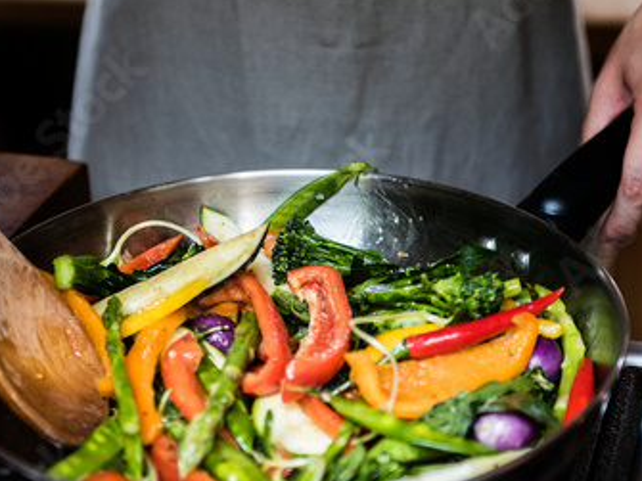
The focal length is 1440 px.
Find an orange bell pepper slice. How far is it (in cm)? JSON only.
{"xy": [445, 370], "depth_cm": 60.8}
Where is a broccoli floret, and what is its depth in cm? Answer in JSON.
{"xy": [435, 288], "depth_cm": 64.2}
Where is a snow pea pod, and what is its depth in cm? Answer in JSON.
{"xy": [405, 428], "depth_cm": 57.0}
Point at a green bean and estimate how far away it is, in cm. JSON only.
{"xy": [123, 393], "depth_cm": 58.9}
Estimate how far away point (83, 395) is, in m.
0.607
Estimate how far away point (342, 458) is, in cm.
57.0
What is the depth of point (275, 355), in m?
0.610
